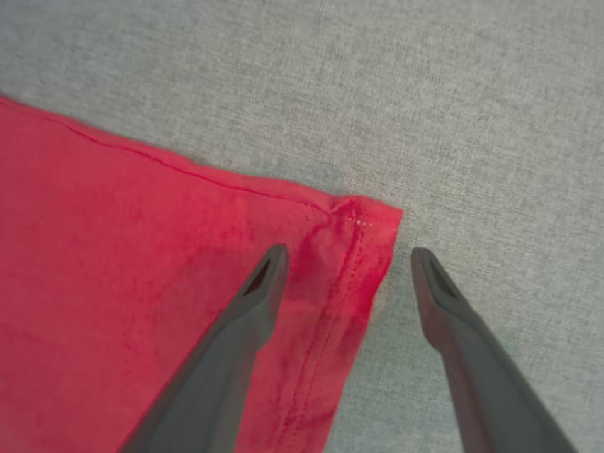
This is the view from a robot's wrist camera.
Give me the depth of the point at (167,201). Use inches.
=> 4.5
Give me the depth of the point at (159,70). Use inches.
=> 4.5
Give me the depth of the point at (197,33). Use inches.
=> 4.4
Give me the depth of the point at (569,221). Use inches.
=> 4.4
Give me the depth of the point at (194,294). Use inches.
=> 4.6
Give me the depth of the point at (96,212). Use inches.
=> 4.6
